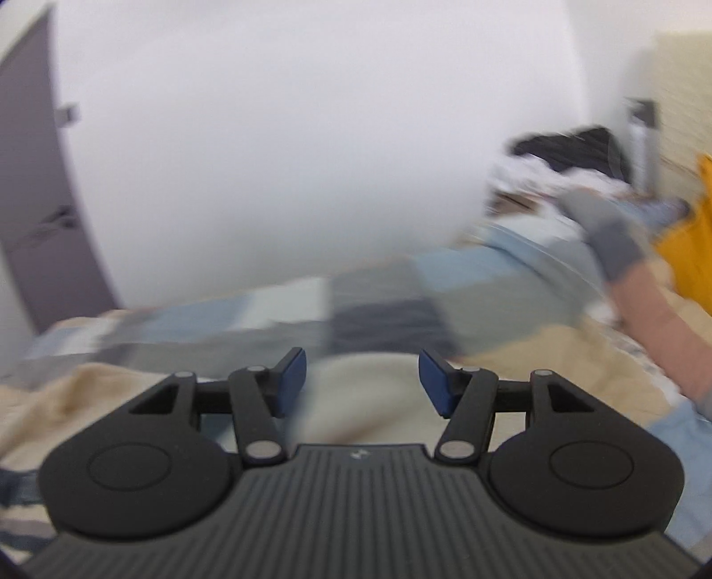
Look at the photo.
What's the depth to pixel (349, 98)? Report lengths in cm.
100 cm.
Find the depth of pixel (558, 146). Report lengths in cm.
83 cm.
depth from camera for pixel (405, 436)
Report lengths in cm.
31 cm.
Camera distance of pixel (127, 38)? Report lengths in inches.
32 in.
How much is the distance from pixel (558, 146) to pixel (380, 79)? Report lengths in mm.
611 mm.
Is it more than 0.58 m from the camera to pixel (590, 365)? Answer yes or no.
No.
